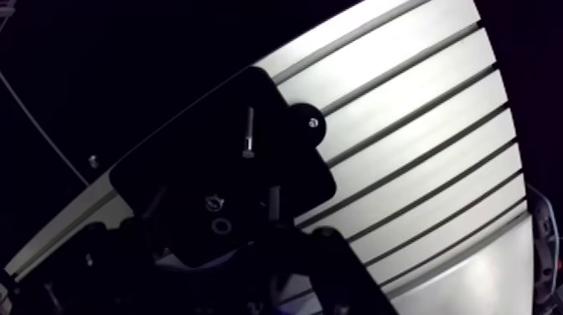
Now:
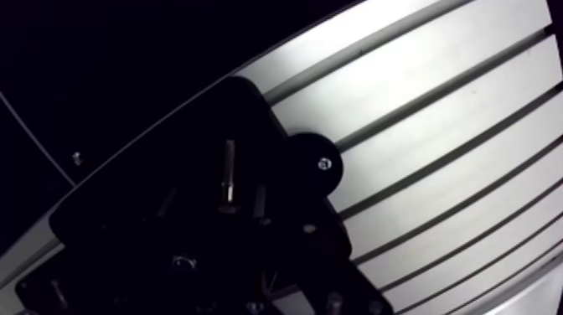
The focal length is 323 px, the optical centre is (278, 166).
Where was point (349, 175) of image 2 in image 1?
[331, 133]
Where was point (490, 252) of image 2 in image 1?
[455, 202]
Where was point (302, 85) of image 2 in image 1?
[297, 71]
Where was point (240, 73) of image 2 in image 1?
[256, 64]
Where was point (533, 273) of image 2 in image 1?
[501, 227]
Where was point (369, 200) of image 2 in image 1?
[347, 153]
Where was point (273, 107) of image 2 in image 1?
[278, 86]
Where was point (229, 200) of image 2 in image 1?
[249, 149]
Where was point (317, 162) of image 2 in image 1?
[308, 122]
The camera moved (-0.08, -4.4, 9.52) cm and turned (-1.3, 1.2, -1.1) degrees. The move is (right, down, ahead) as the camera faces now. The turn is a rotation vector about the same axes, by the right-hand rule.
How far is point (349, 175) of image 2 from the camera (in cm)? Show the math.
Match in image 1: (331, 133)
Lens distortion: small
Corrected for the turn = (331, 133) rotated by (1.3, -1.2, 1.1) degrees = (325, 127)
Parallax in y = 127 - 175 = -48 px
Pixels from centre = 127 - 166 = -39 px
Depth = (focal length * move down - pixels from centre * move ahead) / parallax = (323 * (-4.4) - (-39) * 9.52) / (-48) = (-1421.2 - (-371.28)) / (-48) = -1049.92 / (-48) = 21.9 cm
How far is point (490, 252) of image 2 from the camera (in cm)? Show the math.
Match in image 1: (455, 202)
Lens distortion: too large to triangulate
Estimated depth ~ 25.5 cm
